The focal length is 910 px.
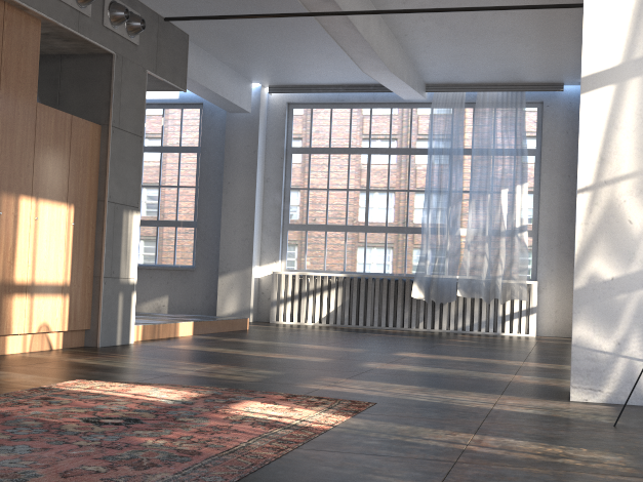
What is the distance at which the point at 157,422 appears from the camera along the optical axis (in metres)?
4.04

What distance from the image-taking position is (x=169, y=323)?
33.4 ft

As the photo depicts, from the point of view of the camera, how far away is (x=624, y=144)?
5523 millimetres

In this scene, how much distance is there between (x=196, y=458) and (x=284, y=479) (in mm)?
417

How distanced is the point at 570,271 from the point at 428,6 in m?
5.47

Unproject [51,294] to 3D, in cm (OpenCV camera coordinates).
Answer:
(-228, 46, 781)

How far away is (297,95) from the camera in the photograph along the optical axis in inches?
611

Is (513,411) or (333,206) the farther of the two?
(333,206)

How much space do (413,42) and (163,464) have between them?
9.85 m

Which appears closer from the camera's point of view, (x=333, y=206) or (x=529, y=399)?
(x=529, y=399)

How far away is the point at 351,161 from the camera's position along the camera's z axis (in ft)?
49.8

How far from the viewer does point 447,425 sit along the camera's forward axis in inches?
170

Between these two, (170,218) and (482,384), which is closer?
(482,384)

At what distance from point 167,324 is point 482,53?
5.83 metres

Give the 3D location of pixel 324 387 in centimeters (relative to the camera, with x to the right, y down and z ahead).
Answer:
(2, 93, 579)

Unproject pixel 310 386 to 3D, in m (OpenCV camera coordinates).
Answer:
(-0.07, 0.93, 5.81)

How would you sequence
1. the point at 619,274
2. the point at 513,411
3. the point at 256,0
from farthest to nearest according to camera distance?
the point at 256,0, the point at 619,274, the point at 513,411

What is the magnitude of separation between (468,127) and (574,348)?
954 centimetres

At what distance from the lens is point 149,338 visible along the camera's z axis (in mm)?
9721

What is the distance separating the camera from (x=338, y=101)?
1533 cm

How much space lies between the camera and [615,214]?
5.51 meters

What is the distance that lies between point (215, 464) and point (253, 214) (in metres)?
12.1

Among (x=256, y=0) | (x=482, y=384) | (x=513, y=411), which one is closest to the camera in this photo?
(x=513, y=411)
